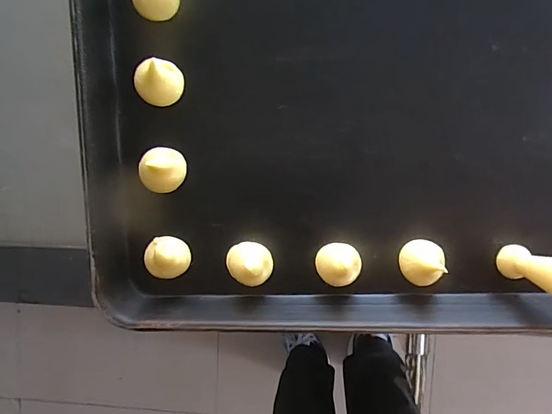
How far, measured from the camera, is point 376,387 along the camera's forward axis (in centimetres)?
84.7

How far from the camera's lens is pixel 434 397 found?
1.10m

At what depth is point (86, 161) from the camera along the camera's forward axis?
242 millimetres

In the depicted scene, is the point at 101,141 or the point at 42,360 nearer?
the point at 101,141

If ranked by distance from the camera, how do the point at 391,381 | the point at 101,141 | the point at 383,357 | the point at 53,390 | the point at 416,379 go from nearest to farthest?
the point at 101,141 < the point at 391,381 < the point at 383,357 < the point at 416,379 < the point at 53,390

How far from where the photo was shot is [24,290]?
115.3 cm

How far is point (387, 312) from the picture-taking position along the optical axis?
255 mm

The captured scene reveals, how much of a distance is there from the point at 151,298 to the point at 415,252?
0.590ft

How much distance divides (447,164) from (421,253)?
32.2 cm

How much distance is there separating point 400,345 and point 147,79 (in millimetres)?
1053

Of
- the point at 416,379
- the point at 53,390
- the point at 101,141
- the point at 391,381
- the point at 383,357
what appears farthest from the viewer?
the point at 53,390

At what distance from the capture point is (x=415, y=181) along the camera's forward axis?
0.54m

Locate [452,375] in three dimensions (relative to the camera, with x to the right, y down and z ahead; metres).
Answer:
(0.485, 0.464, 1.086)

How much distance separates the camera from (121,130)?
26.6 cm

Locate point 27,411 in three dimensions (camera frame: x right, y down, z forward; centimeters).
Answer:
(-75.9, 62.4, 119.1)

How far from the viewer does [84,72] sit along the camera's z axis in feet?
0.79

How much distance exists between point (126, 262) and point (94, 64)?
0.13 metres

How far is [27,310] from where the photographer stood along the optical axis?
3.848 ft

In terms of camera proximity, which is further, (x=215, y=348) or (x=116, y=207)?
(x=215, y=348)

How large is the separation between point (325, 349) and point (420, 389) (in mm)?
282

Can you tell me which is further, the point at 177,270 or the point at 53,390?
the point at 53,390

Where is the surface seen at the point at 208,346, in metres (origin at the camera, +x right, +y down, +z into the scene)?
(-0.200, 0.412, 1.154)

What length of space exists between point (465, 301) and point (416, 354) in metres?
0.95
